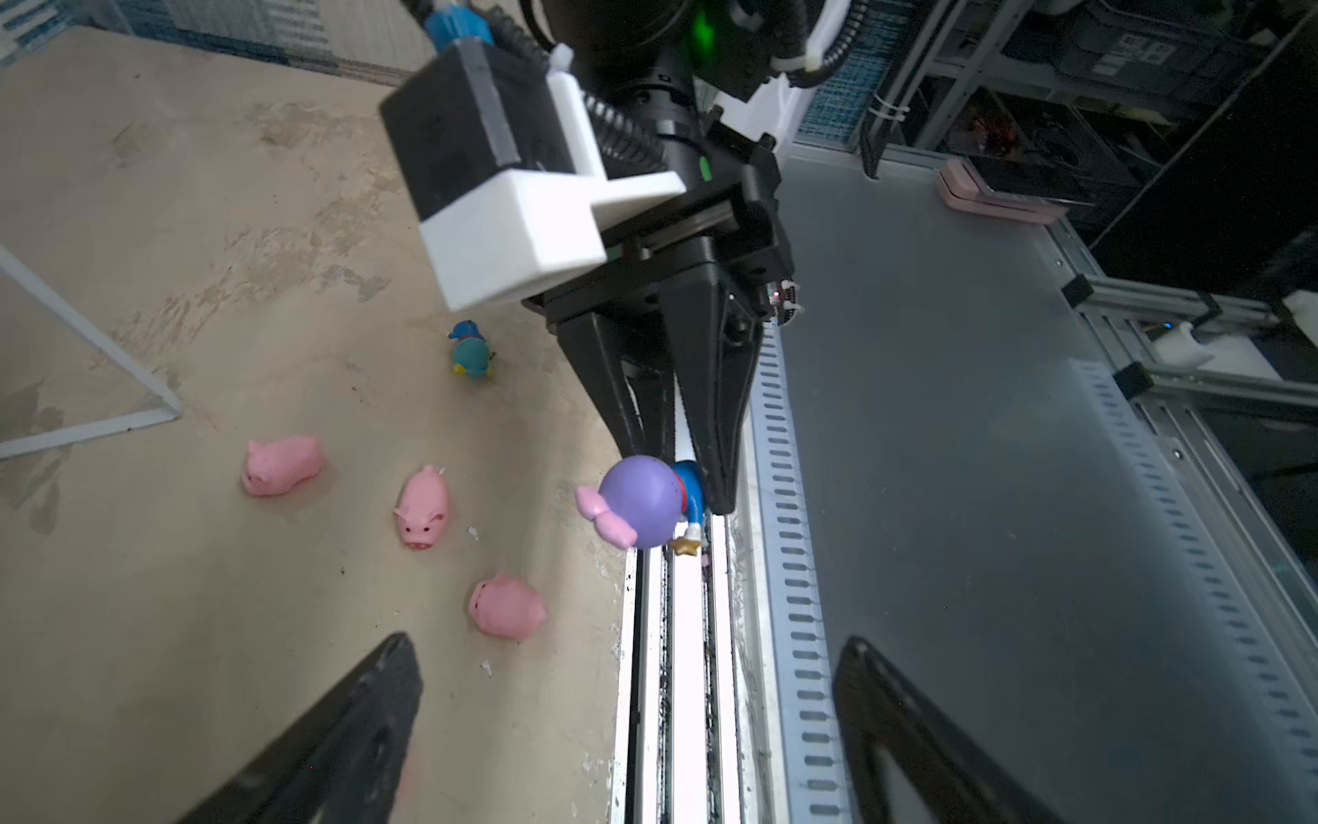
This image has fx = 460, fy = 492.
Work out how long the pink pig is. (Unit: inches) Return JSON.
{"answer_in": 1.9}
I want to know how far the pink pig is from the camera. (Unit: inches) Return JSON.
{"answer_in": 11.1}
